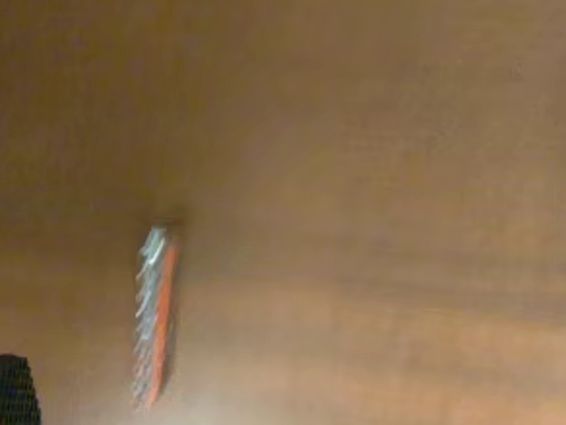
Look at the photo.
Looking through the camera, the spot at x=475, y=90 is about 42 cm away.
Between the spot at x=33, y=375 and the spot at x=470, y=37, the one more in the foreground is the spot at x=470, y=37.
Looking through the camera, the spot at x=398, y=224 is about 44 cm away.
Going straight from the spot at x=526, y=247 to the spot at x=485, y=319 covers 6 cm.
The estimated depth of the spot at x=526, y=247 from the camera is 41 cm.
Going straight from the spot at x=254, y=134 to the spot at x=33, y=375 covers 26 cm.
The estimated depth of the spot at x=254, y=134 from the camera is 47 cm.
